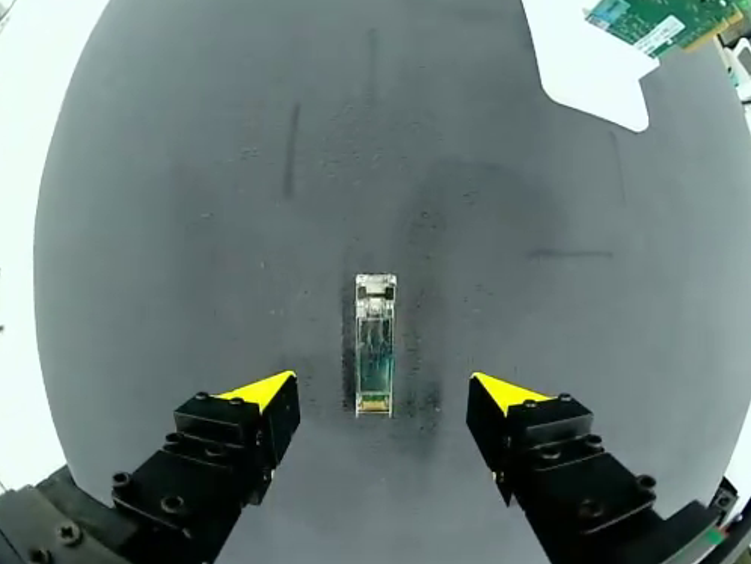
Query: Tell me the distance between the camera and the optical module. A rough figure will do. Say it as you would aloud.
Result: One hundred seventeen millimetres.
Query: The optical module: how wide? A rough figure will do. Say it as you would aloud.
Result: Fifteen millimetres.
